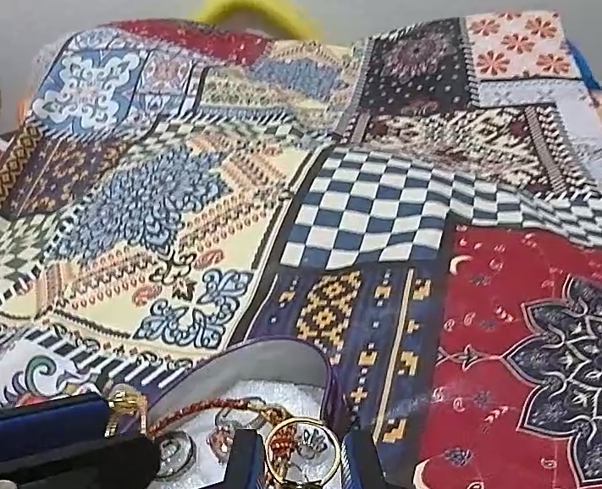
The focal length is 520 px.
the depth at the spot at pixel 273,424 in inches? ~6.8 in.
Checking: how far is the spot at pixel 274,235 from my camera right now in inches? ~11.5 in.
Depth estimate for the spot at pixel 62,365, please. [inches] ~9.8 in.
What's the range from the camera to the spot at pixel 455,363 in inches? ~7.9 in.
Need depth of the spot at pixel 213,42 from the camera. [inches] ~27.5 in.
